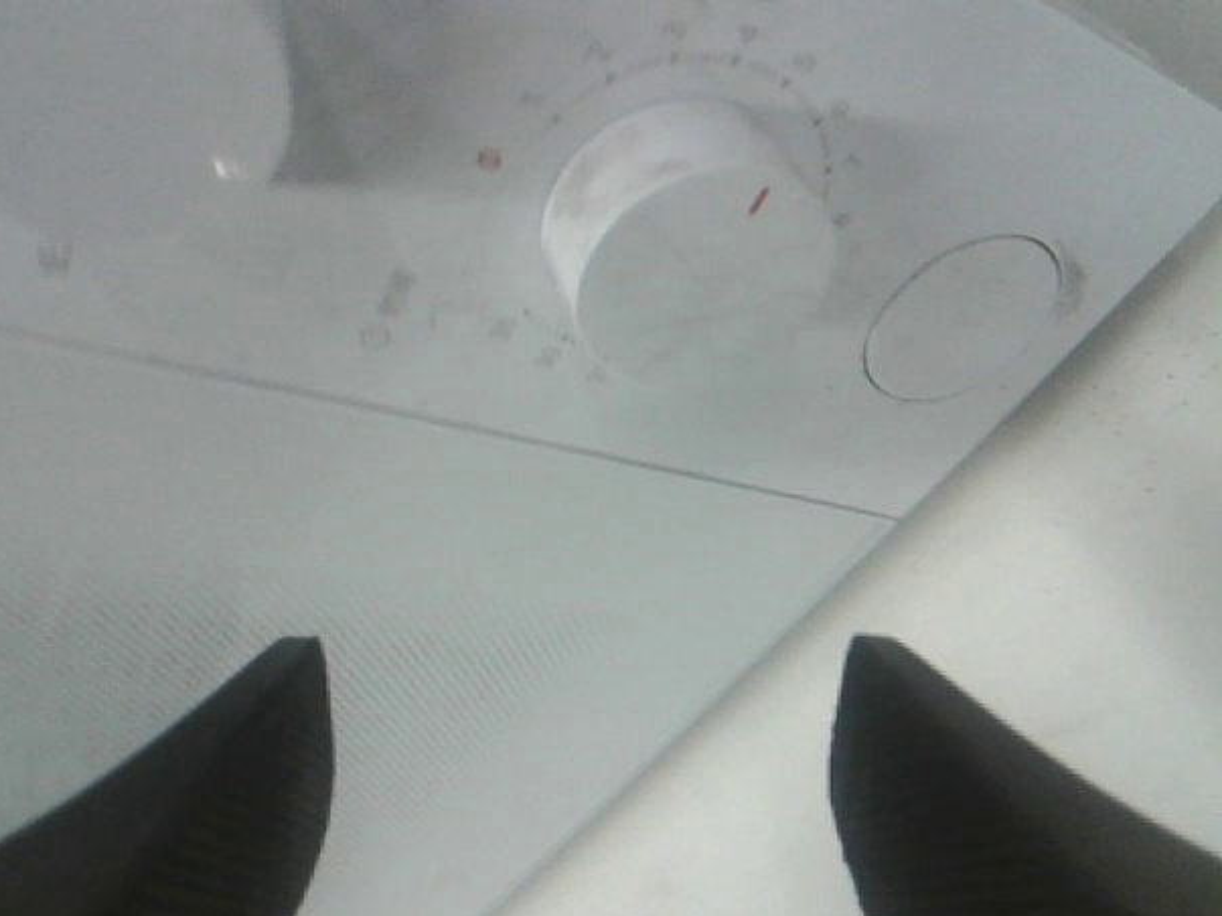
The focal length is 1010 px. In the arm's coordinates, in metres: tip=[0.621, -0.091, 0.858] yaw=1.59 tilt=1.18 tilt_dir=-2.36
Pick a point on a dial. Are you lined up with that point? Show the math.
Dial: at (685, 244)
Where the gripper would land, going straight down: (1143, 755)
Error right in the picture ≈ 0.019 m, ignoring height (the point only appears left of the landing spot because of the viewpoint)
Error up in the picture ≈ 0.057 m
Picture right, in the arm's axes = (cos(yaw), sin(yaw)) = (cos(1.59), sin(1.59)) = (-0.019, 1.000)
Picture up, in the arm's axes = (-sin(yaw), cos(yaw)) = (-1.000, -0.019)
Move = error right × picture right + error up × picture up = 0.019 × (-0.019, 1.000) + 0.057 × (-1.000, -0.019) = (-0.057, 0.018) m
Goal = tip + move = (0.621, -0.091) + (-0.057, 0.018) = (0.564, -0.073) m
Distance to move = √((-0.057)² + 0.018²) = 0.060 m
Lined up (within 0.02 m)? 0.060 ≥ 0.02, so no
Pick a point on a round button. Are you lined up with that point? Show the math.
Round button: at (965, 315)
Where the gripper would land, going straight down: (1143, 755)
Error right in the picture ≈ 0.010 m, ignoring height (the point only appears left of the landing spot because of the viewpoint)
Error up in the picture ≈ 0.070 m
Picture right, in the arm's axes = (cos(yaw), sin(yaw)) = (cos(1.59), sin(1.59)) = (-0.019, 1.000)
Picture up, in the arm's axes = (-sin(yaw), cos(yaw)) = (-1.000, -0.019)
Move = error right × picture right + error up × picture up = 0.010 × (-0.019, 1.000) + 0.070 × (-1.000, -0.019) = (-0.070, 0.009) m
Goal = tip + move = (0.621, -0.091) + (-0.070, 0.009) = (0.551, -0.082) m
Distance to move = √((-0.070)² + 0.009²) = 0.071 m
Lined up (within 0.02 m)? 0.071 ≥ 0.02, so no
